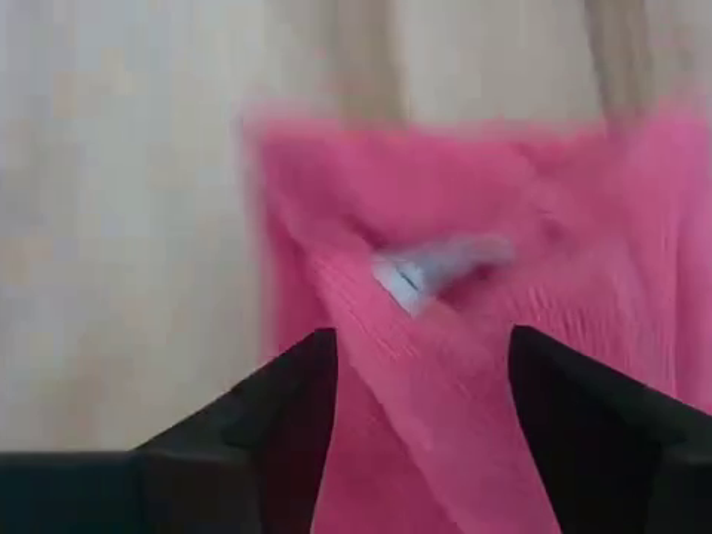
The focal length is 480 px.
From where this photo was taken, how far away is the point at column 598, row 49? Use a full sentence.
Answer: The camera sees the point at column 598, row 49 at a depth of 6.1 in.
From this vantage point, how far off is the point at column 31, row 166? Use a full sentence.
Answer: The distance between the lens and the point at column 31, row 166 is 6.3 in.
How long would a straight line from the point at column 462, row 162 to the point at column 502, row 390 be? Use a full sentence.
Answer: A straight line from the point at column 462, row 162 to the point at column 502, row 390 would be 2.8 in long.
The point at column 106, row 386: more than 4.1 in from the lens or not? Return a boolean.
Answer: True
depth from camera for the point at column 608, row 229
Use a full sentence.
Answer: The z-distance from the camera to the point at column 608, row 229 is 5.7 in.
How far does the camera sit from the point at column 462, row 162? Use a full sentence.
Answer: From the viewpoint of this photo, the point at column 462, row 162 is 6.0 in away.
What depth does the camera see the point at column 214, row 355 at? Use a full sentence.
Answer: Along the camera's viewing axis, the point at column 214, row 355 is 6.0 in out.
